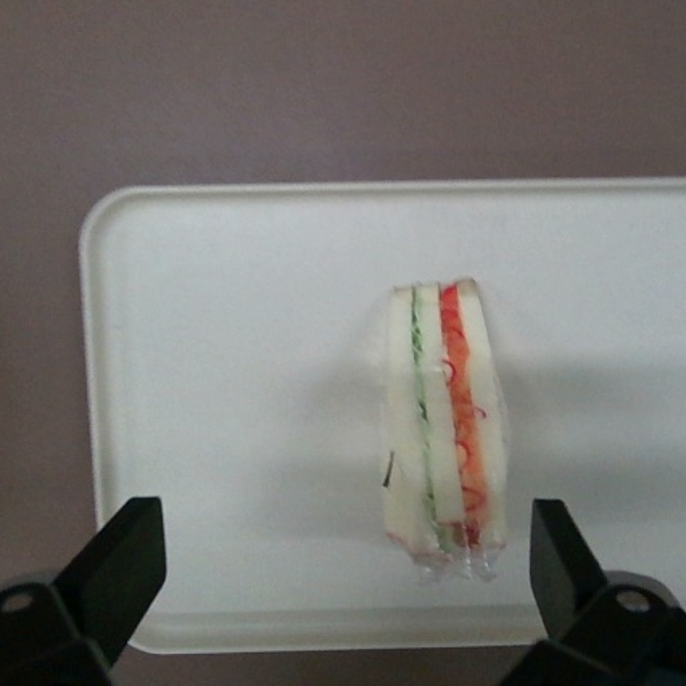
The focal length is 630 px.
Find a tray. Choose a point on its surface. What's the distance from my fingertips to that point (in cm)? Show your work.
Where the fingertips would meet: at (352, 508), depth ≈ 16.3 cm
Tray: at (235, 300), depth ≈ 34.8 cm
Forward = object depth − fingertip depth = 34.8 − 16.3 = 18.5 cm
Right of the fingertips ≈ -7.9 cm
Down from the fingertips ≈ -5.7 cm
Straight-line distance = √(forward² + right² + down²) = √(18.5² + (-7.9)² + (-5.7)²) = 20.9 cm
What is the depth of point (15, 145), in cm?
34.2
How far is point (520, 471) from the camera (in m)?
0.36
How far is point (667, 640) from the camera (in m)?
0.10
